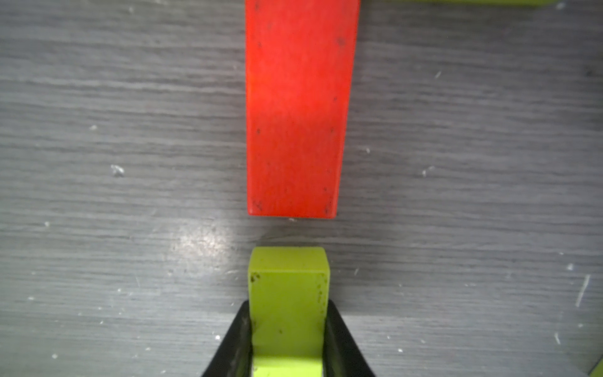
The camera is separated from pixel (516, 296) by 93 millimetres.
Along the camera's viewing axis, pixel (495, 256) is 87 millimetres out.
Looking at pixel (243, 301) and the red rectangular block at pixel (295, 107), the one further back is pixel (243, 301).
Measured from the camera, the lime green rectangular block at pixel (289, 280) is 76 millimetres away.
From the camera's viewpoint, the closer of pixel (519, 357) and pixel (495, 20) is pixel (495, 20).
